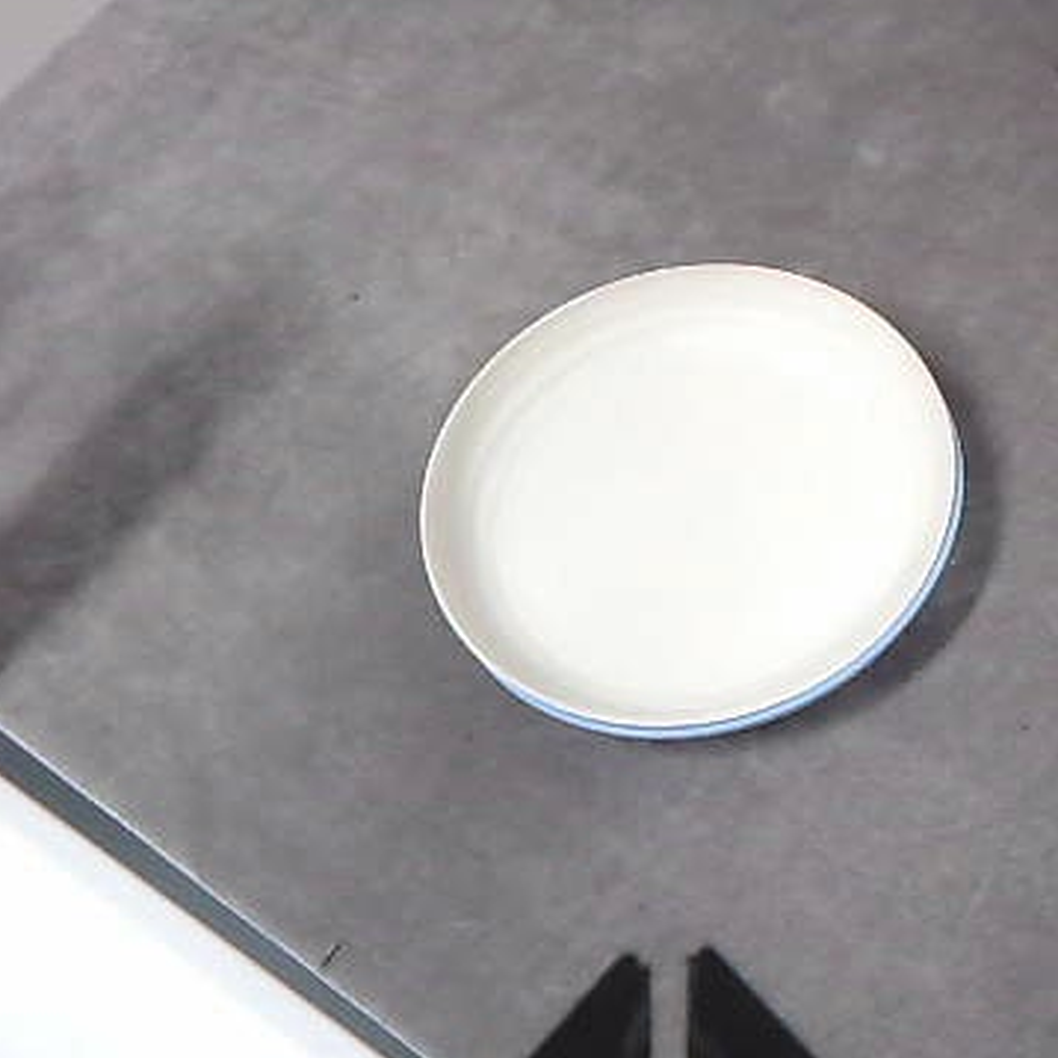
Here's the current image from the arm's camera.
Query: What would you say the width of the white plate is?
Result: Approximately 0.200 m.
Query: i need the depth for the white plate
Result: Its depth is about 0.519 m.
